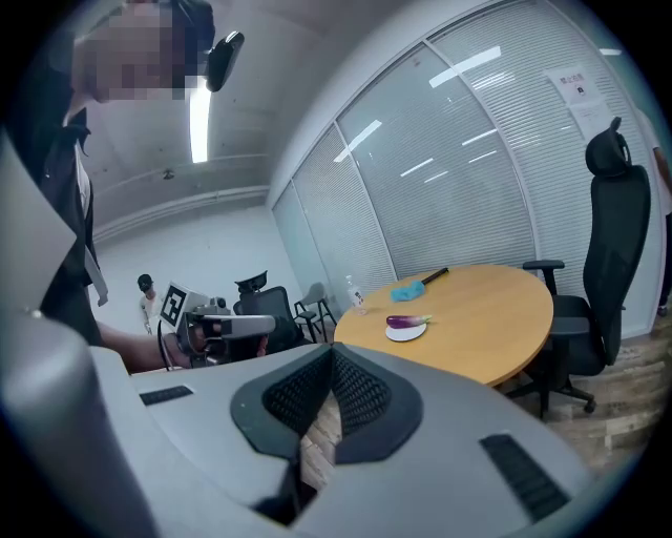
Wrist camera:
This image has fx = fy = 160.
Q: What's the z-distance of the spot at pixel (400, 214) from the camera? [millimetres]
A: 1212mm.
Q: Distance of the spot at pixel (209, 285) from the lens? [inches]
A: 97.3in.
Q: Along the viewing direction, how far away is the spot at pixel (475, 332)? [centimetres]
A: 37.5cm.
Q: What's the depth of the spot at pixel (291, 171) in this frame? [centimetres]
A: 210.8cm.
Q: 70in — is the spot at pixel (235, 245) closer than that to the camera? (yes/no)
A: No.
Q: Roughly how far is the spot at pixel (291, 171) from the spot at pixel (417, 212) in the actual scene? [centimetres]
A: 191.5cm.
